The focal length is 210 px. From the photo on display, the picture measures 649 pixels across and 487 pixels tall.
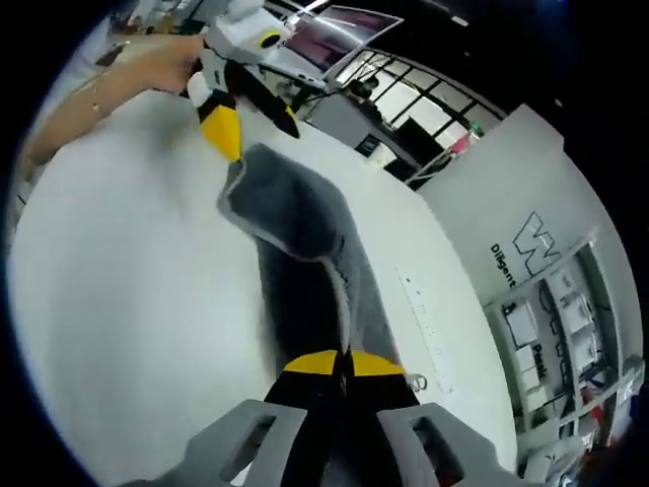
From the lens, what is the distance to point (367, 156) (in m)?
2.161

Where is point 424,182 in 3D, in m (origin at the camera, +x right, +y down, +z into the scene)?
(1.142, -0.922, 2.516)

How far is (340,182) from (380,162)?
29.1 centimetres

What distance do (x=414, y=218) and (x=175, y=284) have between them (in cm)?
65.3

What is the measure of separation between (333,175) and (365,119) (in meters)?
1.862

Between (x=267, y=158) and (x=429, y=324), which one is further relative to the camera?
(x=429, y=324)

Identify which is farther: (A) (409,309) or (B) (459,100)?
(B) (459,100)

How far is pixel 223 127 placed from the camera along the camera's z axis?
124 millimetres

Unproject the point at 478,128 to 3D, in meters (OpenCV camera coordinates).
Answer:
(2.300, -2.025, 2.479)

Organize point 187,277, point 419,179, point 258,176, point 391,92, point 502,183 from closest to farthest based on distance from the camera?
point 187,277 < point 258,176 < point 502,183 < point 419,179 < point 391,92

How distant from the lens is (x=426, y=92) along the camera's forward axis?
314.7cm

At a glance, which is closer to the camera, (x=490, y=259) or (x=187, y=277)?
(x=187, y=277)

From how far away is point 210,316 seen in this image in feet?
0.456

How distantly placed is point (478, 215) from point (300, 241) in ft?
8.454

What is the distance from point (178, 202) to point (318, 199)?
8.29 inches

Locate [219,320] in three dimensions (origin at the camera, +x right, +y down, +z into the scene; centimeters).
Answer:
(-9.0, 5.1, 14.2)

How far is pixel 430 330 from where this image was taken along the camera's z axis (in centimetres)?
34.2

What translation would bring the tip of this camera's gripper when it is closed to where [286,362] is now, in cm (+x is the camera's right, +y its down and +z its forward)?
(-5.2, 3.4, 2.9)

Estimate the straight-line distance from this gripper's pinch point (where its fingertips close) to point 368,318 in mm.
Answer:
130

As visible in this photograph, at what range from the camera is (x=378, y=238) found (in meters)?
0.393

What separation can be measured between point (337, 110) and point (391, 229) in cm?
226.9

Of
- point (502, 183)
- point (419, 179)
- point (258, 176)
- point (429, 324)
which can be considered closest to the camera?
point (258, 176)

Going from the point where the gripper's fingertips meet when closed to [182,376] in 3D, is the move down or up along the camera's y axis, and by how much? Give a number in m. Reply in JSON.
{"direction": "down", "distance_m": 0.028}

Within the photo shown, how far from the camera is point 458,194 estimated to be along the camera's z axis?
7.408ft

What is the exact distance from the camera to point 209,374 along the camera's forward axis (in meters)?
0.113

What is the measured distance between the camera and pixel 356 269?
0.292 metres

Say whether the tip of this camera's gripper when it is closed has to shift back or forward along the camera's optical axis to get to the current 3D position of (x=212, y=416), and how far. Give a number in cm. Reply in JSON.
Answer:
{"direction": "back", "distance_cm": 3.2}
